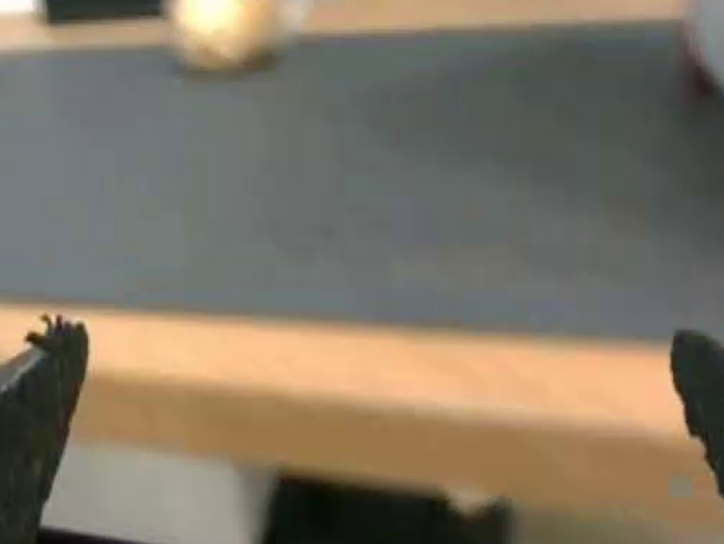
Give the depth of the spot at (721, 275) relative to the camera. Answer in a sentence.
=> Measured from the camera, the spot at (721, 275) is 10.3 in away.
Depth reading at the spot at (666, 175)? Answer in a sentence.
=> The photo places the spot at (666, 175) at a depth of 12.9 in.
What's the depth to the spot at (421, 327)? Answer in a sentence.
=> From the lens, the spot at (421, 327) is about 9.9 in away.
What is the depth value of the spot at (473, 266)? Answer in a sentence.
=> The spot at (473, 266) appears at a camera distance of 10.9 in.
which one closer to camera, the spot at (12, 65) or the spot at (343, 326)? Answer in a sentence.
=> In the depth comparison of the spot at (12, 65) and the spot at (343, 326), the closer one is the spot at (343, 326).
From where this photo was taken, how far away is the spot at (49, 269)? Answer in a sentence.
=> Measured from the camera, the spot at (49, 269) is 11.9 in away.
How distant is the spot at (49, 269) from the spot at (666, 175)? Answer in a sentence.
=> The Euclidean distance from the spot at (666, 175) to the spot at (49, 269) measures 10.9 in.
